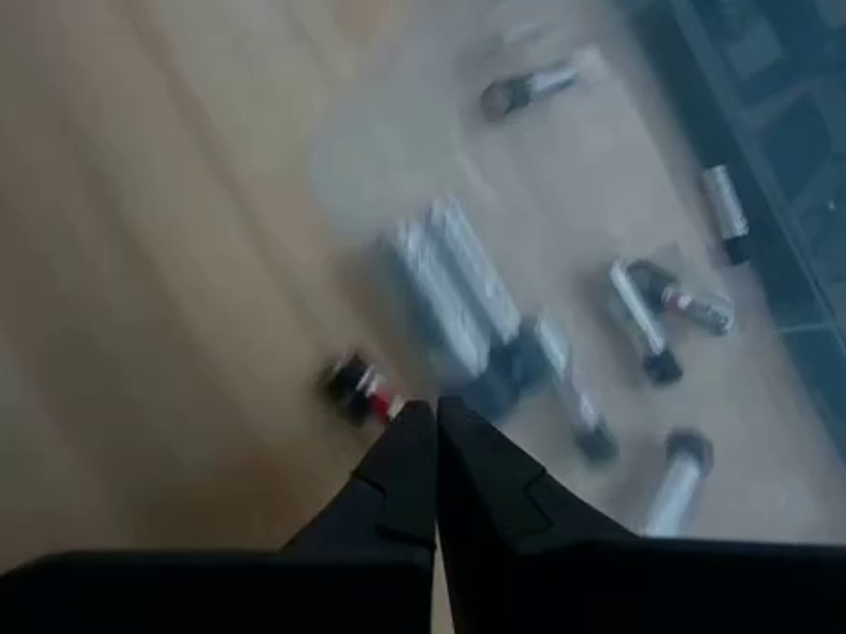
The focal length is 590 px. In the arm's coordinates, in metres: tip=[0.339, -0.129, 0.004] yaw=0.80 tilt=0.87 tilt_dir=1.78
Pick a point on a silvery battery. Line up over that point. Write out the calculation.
Silvery battery: pixel (455, 336)
Where the gripper would land: (372, 428)
Gap right in the image ≈ 0.012 m
Gap up in the image ≈ 0.019 m
Image right, in the arm's axes = (cos(yaw), sin(yaw)) = (cos(0.80), sin(0.80)) = (0.697, 0.717)
Image up, in the arm's axes = (-sin(yaw), cos(yaw)) = (-0.717, 0.697)
Move = gap right × image right + gap up × image up = 0.012 × (0.697, 0.717) + 0.019 × (-0.717, 0.697) = (-0.005, 0.022) m
Target = tip + move = (0.339, -0.129) + (-0.005, 0.022) = (0.334, -0.107) m
Length of the move = √((-0.005)² + 0.022²) = 0.023 m
Lined up before moving (within 0.02 m)? 0.023 ≥ 0.02, so no
